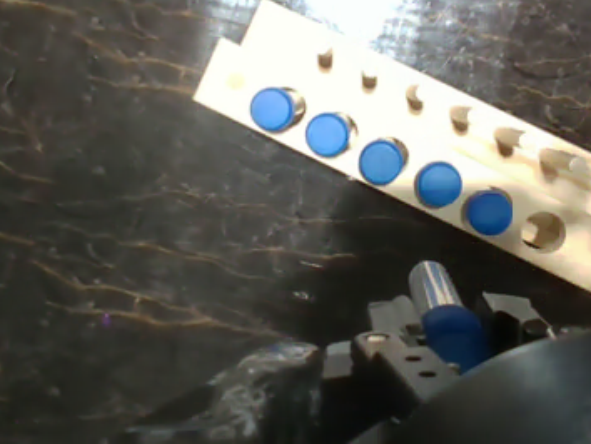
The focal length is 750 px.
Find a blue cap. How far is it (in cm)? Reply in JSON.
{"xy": [436, 186], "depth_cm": 35.6}
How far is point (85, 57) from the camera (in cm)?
46.8
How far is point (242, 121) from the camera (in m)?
0.381
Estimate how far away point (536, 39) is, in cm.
45.2
